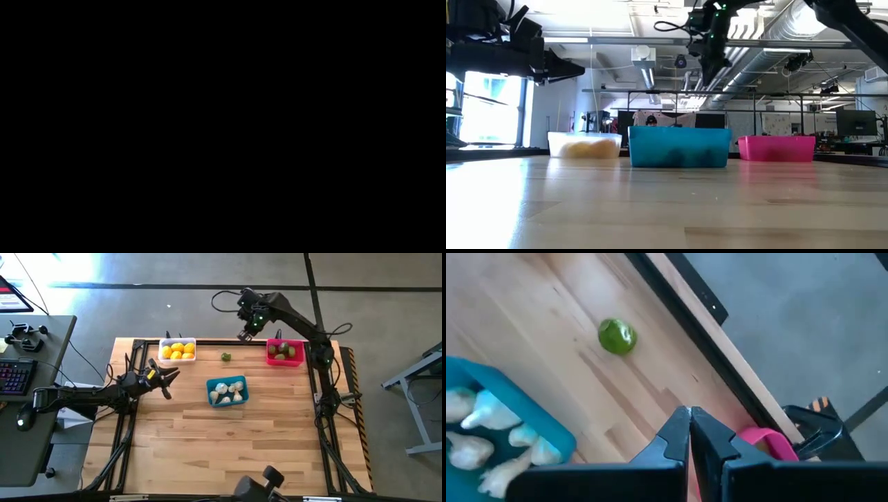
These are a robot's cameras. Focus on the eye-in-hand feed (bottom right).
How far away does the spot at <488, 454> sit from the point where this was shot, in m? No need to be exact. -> 0.29 m
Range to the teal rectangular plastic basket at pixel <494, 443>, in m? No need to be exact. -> 0.30 m
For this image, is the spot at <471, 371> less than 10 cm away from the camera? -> no
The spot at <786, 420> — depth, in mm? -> 325 mm
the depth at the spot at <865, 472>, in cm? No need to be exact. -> 3 cm
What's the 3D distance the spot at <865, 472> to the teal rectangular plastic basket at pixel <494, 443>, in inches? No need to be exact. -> 15 in
